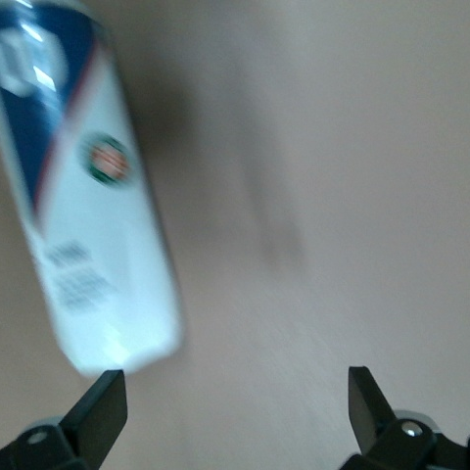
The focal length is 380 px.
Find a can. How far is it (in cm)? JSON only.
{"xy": [41, 54], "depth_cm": 17.9}
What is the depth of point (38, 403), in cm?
27.4
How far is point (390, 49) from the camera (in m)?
0.28
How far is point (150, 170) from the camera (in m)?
0.27
